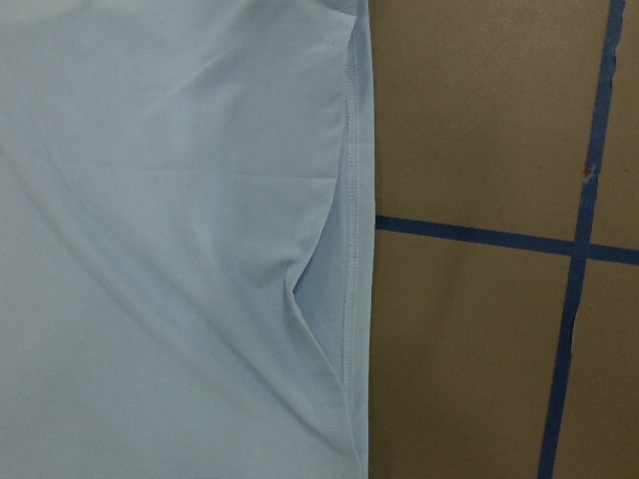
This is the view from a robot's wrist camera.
Locate a stitched hem and estimate the distance from the camera (inches). (349, 249), 12.9 in
